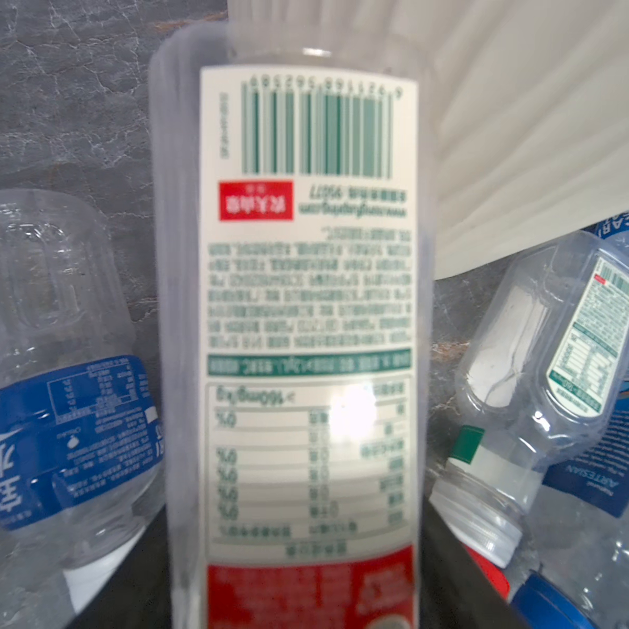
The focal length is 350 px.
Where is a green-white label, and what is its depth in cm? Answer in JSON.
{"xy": [584, 363], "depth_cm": 17.0}
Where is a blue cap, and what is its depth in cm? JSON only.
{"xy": [542, 606], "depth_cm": 16.7}
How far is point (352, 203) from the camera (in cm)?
6.1
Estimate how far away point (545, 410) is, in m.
0.167
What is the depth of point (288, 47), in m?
0.060
